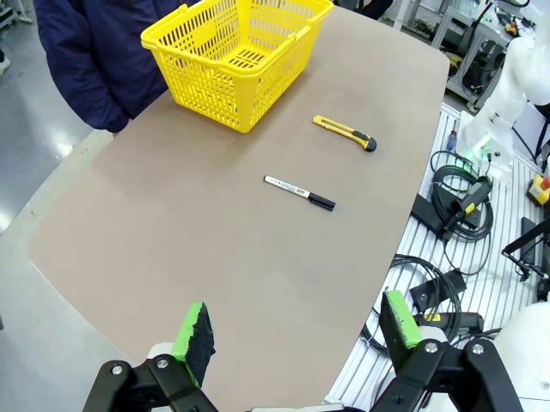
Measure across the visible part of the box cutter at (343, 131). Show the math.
True span ≈ 14.8 cm
Edges: (313, 116), (376, 147)
Span in the image = √((376 − 313)² + (147 − 116)²) = 70 px
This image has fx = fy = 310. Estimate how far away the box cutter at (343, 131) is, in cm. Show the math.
Distance from the camera = focal length × true span ÷ span in the image = 310 × 14.8 ÷ 70 = 65.5 cm
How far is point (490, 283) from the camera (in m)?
0.65
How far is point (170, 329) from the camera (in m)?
0.43
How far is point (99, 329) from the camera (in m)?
0.42
